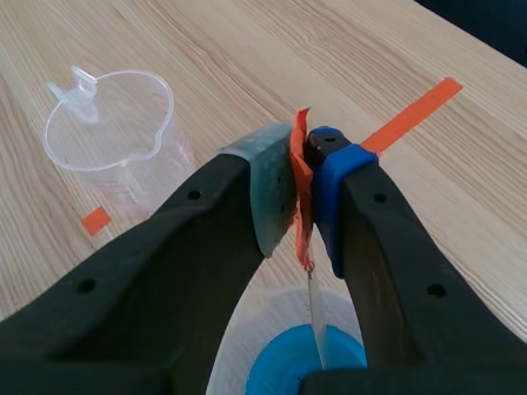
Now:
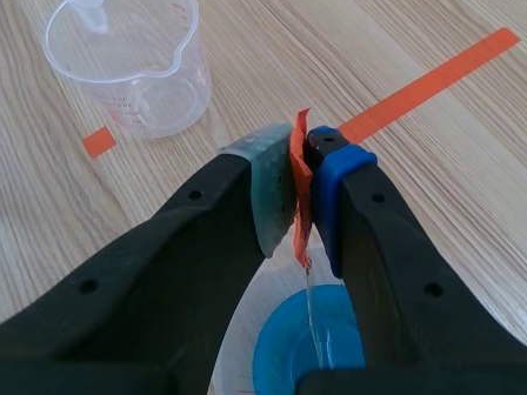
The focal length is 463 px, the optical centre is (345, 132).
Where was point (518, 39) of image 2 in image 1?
[460, 86]
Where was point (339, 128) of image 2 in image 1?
hidden
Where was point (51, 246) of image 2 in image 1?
hidden
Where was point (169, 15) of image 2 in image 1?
[151, 103]
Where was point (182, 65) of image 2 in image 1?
[164, 145]
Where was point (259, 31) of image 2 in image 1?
[232, 105]
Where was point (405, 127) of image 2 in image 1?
hidden
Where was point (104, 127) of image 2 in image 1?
[100, 207]
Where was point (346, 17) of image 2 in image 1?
[308, 84]
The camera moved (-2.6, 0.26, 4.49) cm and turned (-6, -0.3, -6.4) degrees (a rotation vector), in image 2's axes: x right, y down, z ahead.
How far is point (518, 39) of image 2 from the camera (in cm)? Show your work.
Match in image 1: (460, 86)
Lens distortion: small
Without the rotation = (460, 86) rotated by (6, 0.3, 6.4) degrees = (471, 50)
Parallax in x = 471 - 518 = -47 px
Pixels from centre = 471 - 345 = 126 px
Depth = (focal length · move right - pixels from centre · move ahead) / parallax = (463 · (-2.6) - 126 · 4.49) / (-47) = (-1203.8 - 565.74) / (-47) = -1769.54 / (-47) = 37.6 cm
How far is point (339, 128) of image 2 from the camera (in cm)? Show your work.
Match in image 1: hidden, so can't triangulate
Estimated depth ≈ 34.3 cm
